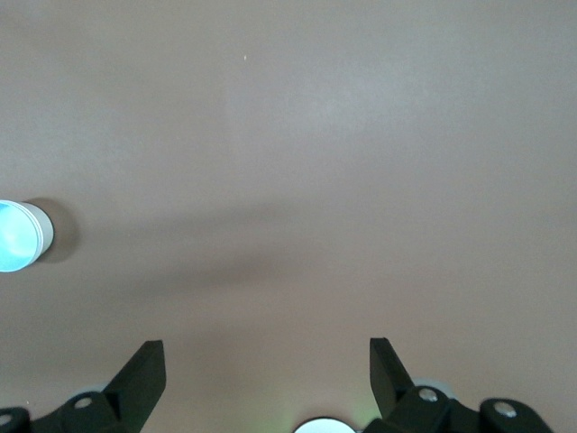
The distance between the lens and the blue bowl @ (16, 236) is 60.3 cm.
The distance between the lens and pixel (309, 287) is 64.2 cm.
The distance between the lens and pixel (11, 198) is 62.2 cm.
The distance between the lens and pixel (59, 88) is 58.3 cm.
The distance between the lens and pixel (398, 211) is 60.7 cm.
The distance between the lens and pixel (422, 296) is 63.8 cm.
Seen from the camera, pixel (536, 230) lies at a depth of 60.6 cm.
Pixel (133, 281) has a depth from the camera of 65.0 cm.
